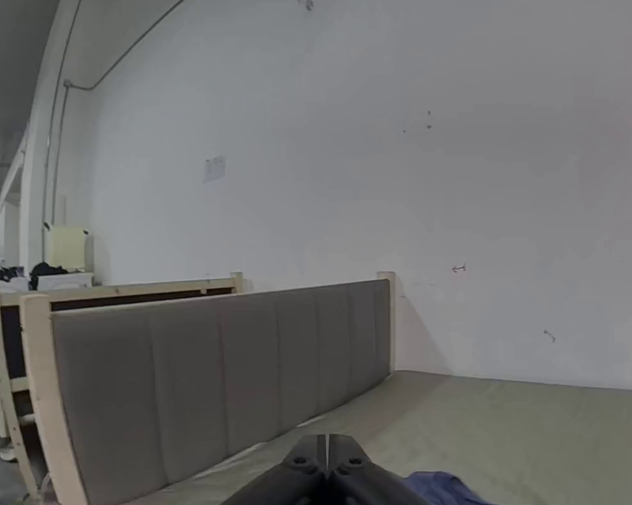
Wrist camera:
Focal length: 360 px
| proximity winner the spot at <57, 420> vs the spot at <123, 48> | spot at <57, 420> |
| the spot at <479, 380> camera distance (metres) | 1.09 |
| lens-to-spot at <249, 187> distance (metres) | 1.84 |
| viewer distance to the spot at <482, 198> (metres) | 1.19 |
| the spot at <166, 27> z-depth (metres) | 2.45 |
| depth at the spot at <368, 184> (metres) | 1.45 |
